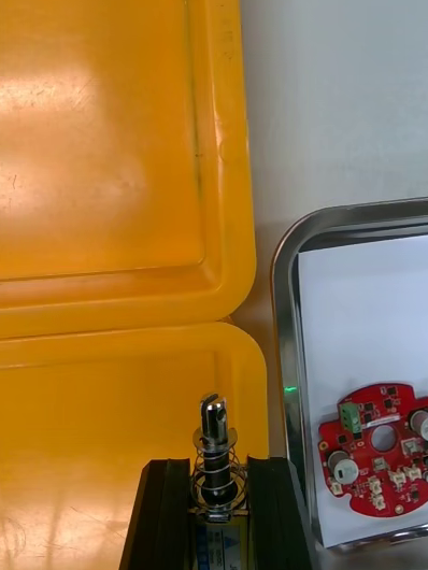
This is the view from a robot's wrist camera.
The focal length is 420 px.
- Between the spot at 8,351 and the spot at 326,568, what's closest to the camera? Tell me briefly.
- Going with the spot at 8,351.
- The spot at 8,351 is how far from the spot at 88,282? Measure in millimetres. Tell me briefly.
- Somewhere around 59mm.
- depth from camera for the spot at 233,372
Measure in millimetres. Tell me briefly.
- That's 210mm.
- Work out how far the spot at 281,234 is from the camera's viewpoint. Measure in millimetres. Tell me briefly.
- That's 267mm.
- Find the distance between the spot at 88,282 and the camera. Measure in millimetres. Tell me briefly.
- Roughly 242mm.
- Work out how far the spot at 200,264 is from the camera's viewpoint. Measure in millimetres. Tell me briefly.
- Depth: 263mm.
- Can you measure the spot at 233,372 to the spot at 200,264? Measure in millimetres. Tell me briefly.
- The distance is about 80mm.
